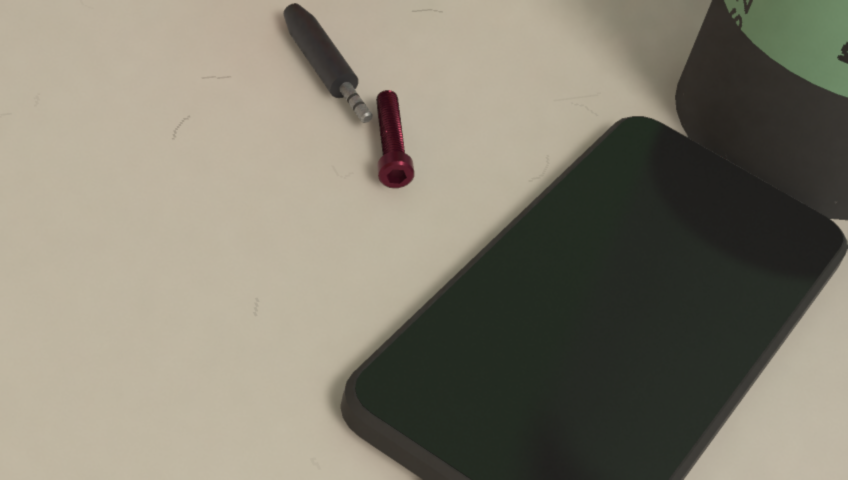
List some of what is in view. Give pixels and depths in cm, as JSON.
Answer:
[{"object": "plug", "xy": [325, 58], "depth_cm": 44.1}]

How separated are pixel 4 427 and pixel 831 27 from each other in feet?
0.73

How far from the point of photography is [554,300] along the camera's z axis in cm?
39.1

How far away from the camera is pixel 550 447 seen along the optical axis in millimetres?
357

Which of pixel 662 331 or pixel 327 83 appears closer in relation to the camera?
pixel 662 331

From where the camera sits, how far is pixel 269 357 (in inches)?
14.54

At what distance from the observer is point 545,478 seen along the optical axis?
0.35m

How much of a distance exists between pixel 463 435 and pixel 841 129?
0.14 metres

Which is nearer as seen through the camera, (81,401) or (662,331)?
(81,401)

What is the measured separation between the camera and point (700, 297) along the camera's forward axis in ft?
1.32

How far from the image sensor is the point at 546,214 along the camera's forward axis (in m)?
0.41

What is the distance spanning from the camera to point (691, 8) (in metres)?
0.51

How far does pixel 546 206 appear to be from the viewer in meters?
0.42

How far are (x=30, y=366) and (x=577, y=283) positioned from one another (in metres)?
0.13

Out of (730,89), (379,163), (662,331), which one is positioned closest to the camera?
(662,331)

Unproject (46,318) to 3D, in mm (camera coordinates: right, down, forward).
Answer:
(-83, 17, 363)

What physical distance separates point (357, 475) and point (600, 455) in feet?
0.17

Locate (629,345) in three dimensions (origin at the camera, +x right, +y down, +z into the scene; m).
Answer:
(0.048, 0.025, 0.386)
